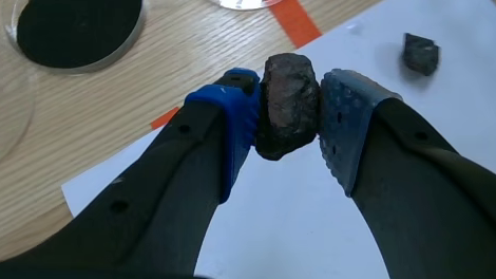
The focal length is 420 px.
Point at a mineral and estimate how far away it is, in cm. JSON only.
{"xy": [288, 117], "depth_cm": 12.9}
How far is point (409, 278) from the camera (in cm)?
9.6
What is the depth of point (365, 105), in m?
0.105
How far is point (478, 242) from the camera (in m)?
0.073
